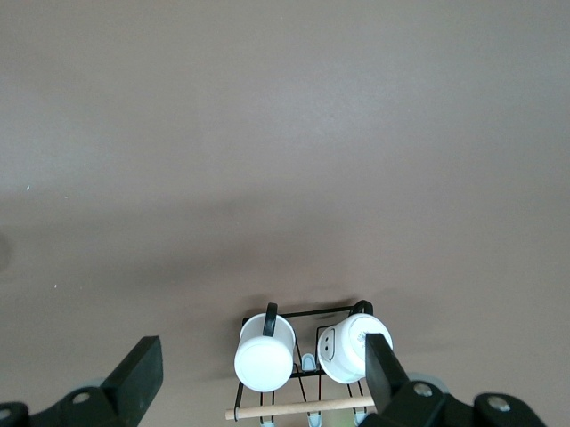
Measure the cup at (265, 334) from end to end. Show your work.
Physical size ~ 13.0 cm
Edges: (260, 391), (269, 303)
Apparent size = sqrt((269 - 260)**2 + (391 - 303)**2) = 88 px
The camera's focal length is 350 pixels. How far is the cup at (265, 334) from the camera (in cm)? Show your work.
Distance from the camera = focal length * physical size / apparent size = 350 * 13.0 / 88 = 51.7 cm
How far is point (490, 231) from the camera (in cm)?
61.5
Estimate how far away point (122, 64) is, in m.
0.55
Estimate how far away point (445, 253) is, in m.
0.62
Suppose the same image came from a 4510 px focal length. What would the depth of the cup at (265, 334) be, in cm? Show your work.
Distance from the camera = focal length * physical size / apparent size = 4510 * 13.0 / 88 = 666.2 cm
